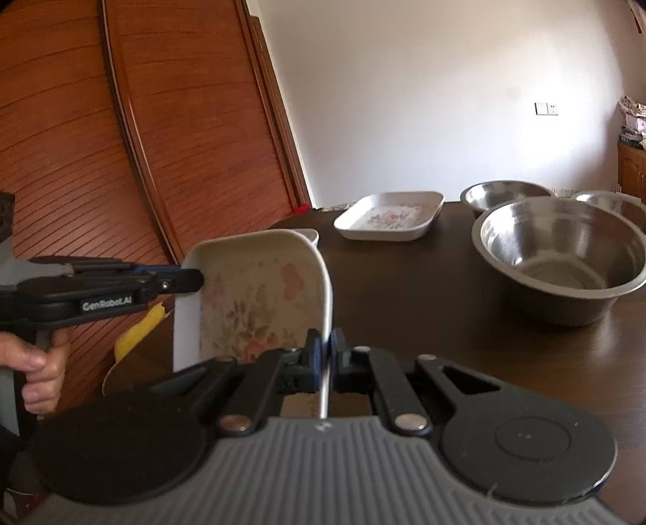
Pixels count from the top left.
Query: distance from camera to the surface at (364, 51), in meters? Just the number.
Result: 1.710
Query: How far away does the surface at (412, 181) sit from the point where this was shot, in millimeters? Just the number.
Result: 2093
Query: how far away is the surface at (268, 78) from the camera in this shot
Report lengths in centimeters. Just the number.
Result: 116.7
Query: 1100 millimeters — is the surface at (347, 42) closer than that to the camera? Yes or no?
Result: No.
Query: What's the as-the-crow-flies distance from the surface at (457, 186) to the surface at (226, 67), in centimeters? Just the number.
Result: 165.0
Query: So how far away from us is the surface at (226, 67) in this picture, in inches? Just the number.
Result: 38.5
